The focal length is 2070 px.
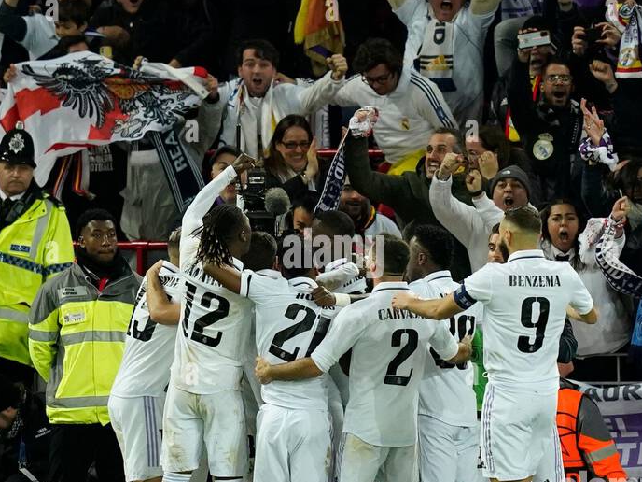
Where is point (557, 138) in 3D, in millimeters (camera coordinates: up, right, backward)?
(742, 1718, -15016)

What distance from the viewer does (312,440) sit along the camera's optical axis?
1136 centimetres

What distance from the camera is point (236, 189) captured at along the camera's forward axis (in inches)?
516

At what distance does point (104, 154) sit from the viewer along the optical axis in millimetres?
16128

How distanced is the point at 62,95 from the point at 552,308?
20.1 feet

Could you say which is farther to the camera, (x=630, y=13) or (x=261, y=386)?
(x=630, y=13)

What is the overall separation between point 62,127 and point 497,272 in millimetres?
5943

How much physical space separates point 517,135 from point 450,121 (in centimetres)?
53

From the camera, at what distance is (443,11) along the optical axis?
15946mm

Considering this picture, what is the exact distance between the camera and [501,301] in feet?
34.9

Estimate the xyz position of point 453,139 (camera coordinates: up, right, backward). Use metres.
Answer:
(0.68, 0.90, -13.92)

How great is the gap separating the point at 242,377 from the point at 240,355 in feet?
0.69

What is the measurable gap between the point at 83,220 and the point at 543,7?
4926 millimetres

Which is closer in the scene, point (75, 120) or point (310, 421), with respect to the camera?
point (310, 421)

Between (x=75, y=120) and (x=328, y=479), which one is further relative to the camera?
(x=75, y=120)

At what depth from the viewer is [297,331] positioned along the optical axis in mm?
11343

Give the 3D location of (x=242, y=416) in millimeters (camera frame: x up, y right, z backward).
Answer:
(-979, -441, -11543)

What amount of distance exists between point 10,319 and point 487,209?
328 cm

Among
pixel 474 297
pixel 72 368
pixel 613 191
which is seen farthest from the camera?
pixel 613 191

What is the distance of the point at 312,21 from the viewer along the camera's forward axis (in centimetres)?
1648

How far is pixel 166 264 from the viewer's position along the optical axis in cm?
1193

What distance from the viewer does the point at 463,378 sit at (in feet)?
38.6

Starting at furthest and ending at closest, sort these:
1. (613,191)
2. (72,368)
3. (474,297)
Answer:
(613,191), (72,368), (474,297)
